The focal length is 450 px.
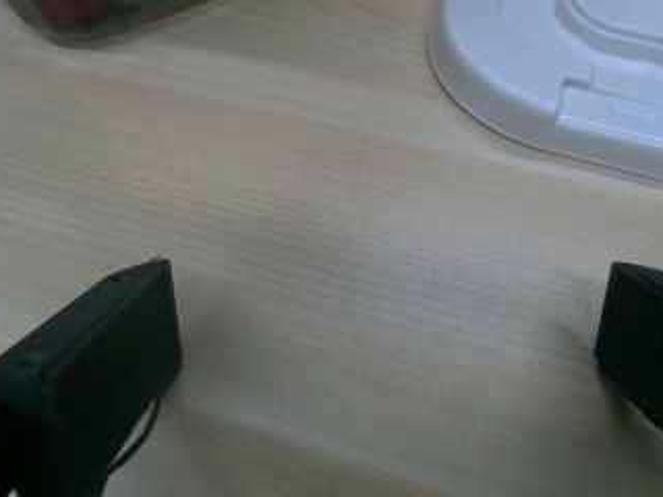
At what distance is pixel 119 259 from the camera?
0.11 metres

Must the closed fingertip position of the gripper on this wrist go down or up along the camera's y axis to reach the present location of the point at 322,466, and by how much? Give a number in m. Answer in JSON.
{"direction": "down", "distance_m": 0.036}

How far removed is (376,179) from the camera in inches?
4.68

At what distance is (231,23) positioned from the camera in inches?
5.91

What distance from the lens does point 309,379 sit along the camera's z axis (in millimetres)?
95

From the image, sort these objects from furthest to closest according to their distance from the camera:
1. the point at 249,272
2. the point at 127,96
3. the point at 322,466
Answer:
the point at 127,96 → the point at 249,272 → the point at 322,466

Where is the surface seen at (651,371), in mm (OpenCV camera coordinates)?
(51, 20, 70)

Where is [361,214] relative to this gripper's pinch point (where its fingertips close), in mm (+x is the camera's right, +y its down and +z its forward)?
(-5, -15, 2)

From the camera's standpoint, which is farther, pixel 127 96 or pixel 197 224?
pixel 127 96

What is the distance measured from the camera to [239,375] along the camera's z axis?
3.78 inches

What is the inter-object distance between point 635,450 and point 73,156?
0.15 m

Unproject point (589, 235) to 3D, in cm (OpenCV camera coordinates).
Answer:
(6.4, -0.3, 10.9)

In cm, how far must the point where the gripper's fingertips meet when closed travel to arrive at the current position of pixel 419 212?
1.8

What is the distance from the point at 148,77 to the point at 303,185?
6.4cm

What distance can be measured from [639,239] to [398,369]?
69mm

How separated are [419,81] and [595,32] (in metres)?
0.05

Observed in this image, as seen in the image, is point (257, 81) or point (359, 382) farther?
point (257, 81)

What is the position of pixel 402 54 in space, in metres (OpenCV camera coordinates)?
(0.023, -0.061, 0.141)

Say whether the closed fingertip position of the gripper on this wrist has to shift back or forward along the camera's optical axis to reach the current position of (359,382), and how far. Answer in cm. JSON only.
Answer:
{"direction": "back", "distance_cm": 1.7}

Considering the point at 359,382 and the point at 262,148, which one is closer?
the point at 359,382

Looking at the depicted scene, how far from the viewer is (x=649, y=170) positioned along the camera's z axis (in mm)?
115

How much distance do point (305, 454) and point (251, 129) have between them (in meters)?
0.09

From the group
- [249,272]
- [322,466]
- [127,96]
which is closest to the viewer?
[322,466]

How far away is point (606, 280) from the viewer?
4.08 inches

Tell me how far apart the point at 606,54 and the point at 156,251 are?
13.6 centimetres

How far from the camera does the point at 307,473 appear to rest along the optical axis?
8.7cm

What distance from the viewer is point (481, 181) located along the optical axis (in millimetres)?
118
